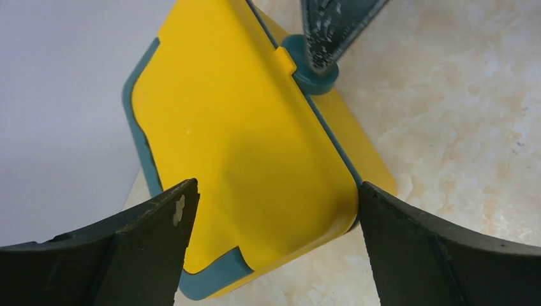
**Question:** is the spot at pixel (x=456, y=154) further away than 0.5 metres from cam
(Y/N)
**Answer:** N.

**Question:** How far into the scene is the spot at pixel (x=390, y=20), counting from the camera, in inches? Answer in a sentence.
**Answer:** The spot at pixel (x=390, y=20) sits 11.0 inches from the camera.

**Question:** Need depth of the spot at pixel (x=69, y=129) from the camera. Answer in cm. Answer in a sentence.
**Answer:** Seen from the camera, the spot at pixel (x=69, y=129) lies at a depth of 40.0 centimetres.

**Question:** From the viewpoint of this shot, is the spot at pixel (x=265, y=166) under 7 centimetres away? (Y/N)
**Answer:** N.

